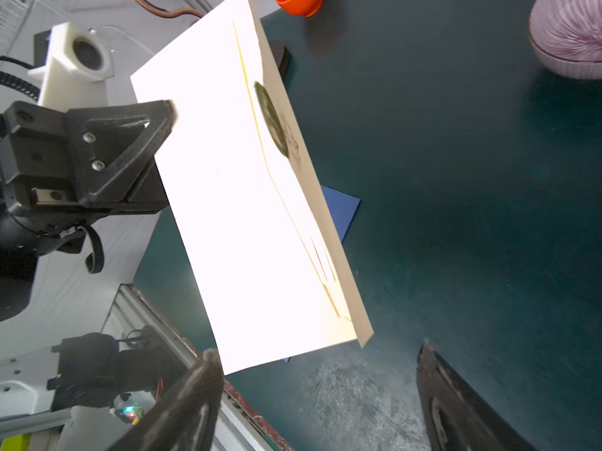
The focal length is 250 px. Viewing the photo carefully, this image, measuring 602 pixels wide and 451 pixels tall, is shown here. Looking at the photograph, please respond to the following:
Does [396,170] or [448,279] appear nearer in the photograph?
[448,279]

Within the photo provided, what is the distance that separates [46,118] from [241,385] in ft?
1.129

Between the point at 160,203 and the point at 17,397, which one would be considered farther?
the point at 17,397

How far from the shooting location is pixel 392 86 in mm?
351

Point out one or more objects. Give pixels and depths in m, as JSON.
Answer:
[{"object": "round seal", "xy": [271, 113], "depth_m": 0.151}]

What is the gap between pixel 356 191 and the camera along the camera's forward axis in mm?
338

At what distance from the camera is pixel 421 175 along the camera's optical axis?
29.1 centimetres

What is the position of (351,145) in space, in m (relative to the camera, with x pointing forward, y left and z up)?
(0.364, -0.076, 0.110)

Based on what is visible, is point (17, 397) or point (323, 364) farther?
point (17, 397)

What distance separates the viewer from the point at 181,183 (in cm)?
18.4

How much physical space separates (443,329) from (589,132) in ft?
0.692

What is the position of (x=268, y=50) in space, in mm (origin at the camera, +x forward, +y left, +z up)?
(161, 21, 104)

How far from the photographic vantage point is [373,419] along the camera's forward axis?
25.3 cm

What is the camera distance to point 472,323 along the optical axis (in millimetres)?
224

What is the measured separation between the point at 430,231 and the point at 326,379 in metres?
0.195

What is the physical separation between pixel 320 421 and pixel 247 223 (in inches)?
9.64

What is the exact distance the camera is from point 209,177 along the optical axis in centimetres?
17.4

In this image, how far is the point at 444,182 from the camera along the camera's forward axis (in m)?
0.273
